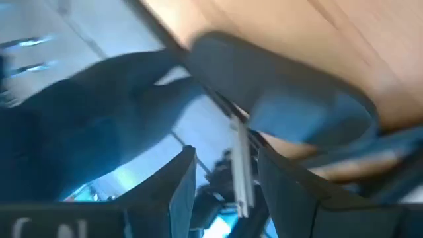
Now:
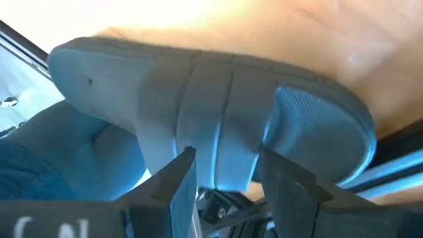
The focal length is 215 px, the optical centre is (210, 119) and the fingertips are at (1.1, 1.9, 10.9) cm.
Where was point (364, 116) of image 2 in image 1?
[375, 116]
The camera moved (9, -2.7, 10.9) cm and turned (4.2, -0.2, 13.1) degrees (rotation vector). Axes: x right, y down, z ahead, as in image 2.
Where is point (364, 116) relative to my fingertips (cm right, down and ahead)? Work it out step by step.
Same point in image 1: (375, 116)
Lens distortion: small, but the shift is too small to rely on once the turn is undone
Depth by eye ≈ 10.8 cm
Right of the camera ≈ 7.9 cm
Down from the camera ≈ -0.1 cm
Offset = (right, down, depth) − fingertips = (7.9, -0.1, 10.8) − (1.1, 1.9, 10.9) = (6.8, -2.0, -0.1) cm
Between the fingers? no
